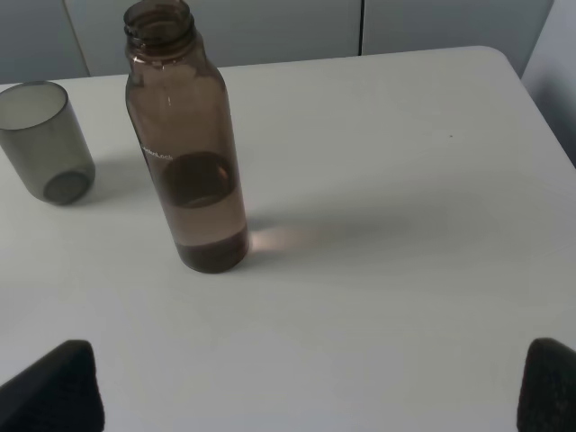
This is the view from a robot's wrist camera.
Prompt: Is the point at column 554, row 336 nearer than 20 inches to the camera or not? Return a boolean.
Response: true

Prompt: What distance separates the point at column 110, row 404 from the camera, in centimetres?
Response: 31.5 centimetres

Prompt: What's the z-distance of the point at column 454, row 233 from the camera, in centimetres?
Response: 39.1 centimetres

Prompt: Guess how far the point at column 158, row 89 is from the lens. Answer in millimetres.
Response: 262 millimetres

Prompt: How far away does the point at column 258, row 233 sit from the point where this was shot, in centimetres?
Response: 39.7 centimetres

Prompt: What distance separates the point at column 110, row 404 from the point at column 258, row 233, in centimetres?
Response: 14.9 centimetres

